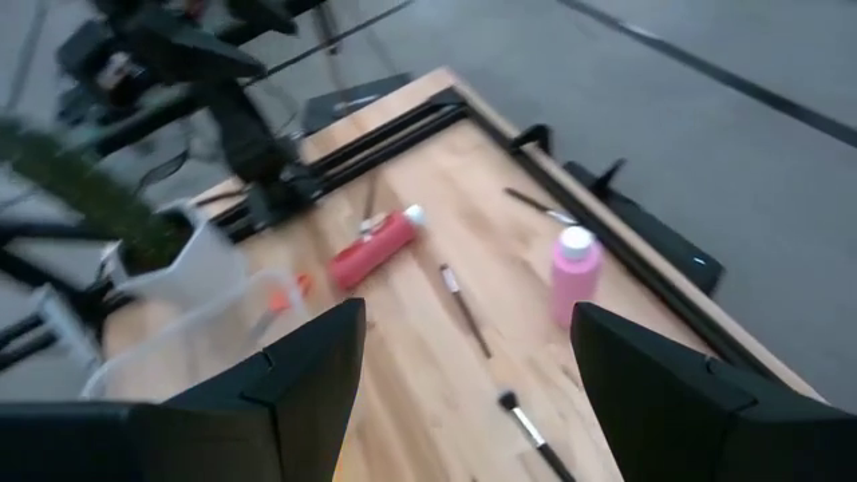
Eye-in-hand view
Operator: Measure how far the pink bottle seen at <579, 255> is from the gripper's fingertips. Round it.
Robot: 0.34 m.
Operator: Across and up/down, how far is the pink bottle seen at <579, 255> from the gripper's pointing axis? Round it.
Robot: 0.13 m to the right, 0.10 m down.
